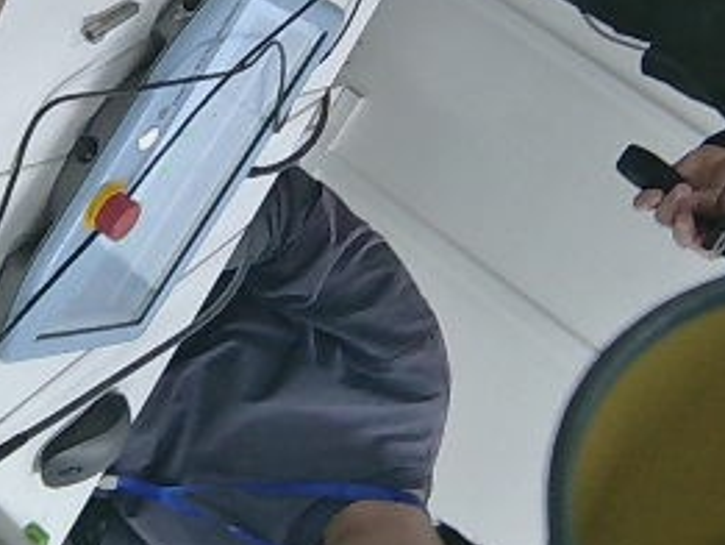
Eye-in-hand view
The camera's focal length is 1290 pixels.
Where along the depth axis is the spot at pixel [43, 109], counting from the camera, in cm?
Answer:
Around 69.9 centimetres.
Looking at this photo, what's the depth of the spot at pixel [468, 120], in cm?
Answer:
Approximately 239.9 centimetres.
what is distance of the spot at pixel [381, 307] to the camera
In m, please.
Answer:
Maybe 1.472 metres.
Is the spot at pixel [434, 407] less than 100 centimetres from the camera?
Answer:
no
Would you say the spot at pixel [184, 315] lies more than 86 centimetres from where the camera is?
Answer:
yes
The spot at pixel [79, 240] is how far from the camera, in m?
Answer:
Its depth is about 0.776 metres.
